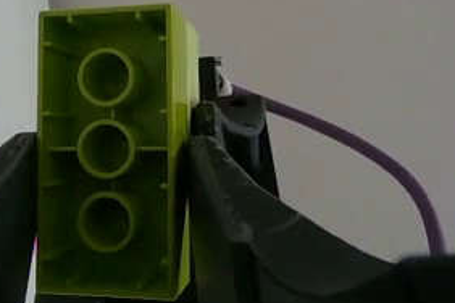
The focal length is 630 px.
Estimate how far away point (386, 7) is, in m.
0.782
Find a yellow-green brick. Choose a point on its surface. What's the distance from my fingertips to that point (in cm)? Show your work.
Where the fingertips would meet: pixel (122, 147), depth ≈ 14.9 cm
Yellow-green brick: pixel (116, 100), depth ≈ 14.1 cm
Ahead = object depth - fingertip depth = 14.1 - 14.9 = -0.8 cm
Right of the fingertips ≈ -0.1 cm
Down from the fingertips ≈ -1.1 cm
Straight-line distance = √(ahead² + right² + down²) = √((-0.8)² + (-0.1)² + (-1.1)²) = 1.4 cm
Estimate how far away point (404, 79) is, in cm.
76.4
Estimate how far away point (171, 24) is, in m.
0.143
